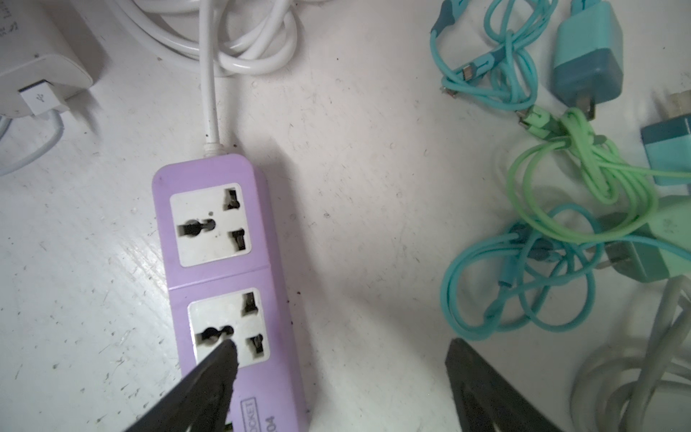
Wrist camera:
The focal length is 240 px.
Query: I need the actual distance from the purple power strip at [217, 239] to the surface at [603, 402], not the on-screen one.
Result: Estimated: 27.2 centimeters.
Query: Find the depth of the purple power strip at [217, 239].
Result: 12.0 centimeters, roughly.
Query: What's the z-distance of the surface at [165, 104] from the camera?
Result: I'd estimate 14.8 centimeters.
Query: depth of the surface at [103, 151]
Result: Maybe 14.3 centimeters.
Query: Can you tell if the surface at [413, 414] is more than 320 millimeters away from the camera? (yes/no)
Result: No
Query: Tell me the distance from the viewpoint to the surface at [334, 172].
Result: The surface at [334, 172] sits about 15.8 centimeters away.
